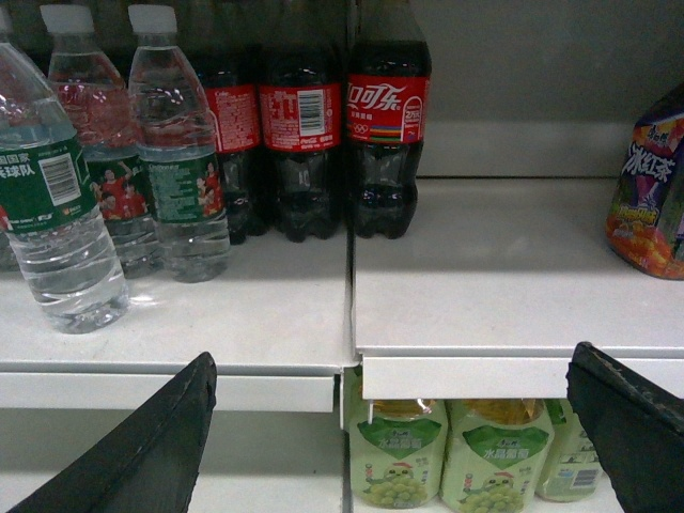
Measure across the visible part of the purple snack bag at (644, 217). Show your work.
Actual size ≈ 14.2 cm
Edge pixels: (644, 114), (644, 273)
Size in the image = 273 − 114 = 159 px
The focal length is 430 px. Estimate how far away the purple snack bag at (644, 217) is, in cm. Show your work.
Depth = focal length × actual size ÷ size in the image = 430 × 14.2 ÷ 159 = 38.4 cm
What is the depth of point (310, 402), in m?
0.31
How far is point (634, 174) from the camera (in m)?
0.39
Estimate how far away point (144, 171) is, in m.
0.35
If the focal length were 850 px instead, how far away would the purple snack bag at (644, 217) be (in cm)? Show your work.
Depth = focal length × actual size ÷ size in the image = 850 × 14.2 ÷ 159 = 75.9 cm
